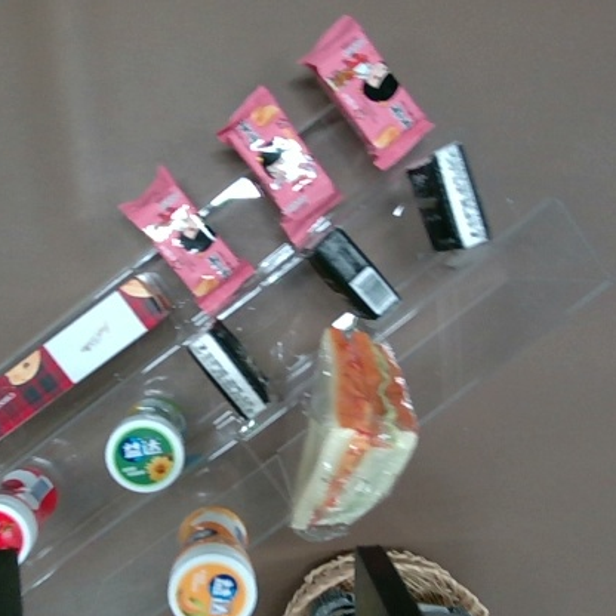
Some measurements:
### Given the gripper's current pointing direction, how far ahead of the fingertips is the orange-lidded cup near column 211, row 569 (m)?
0.186

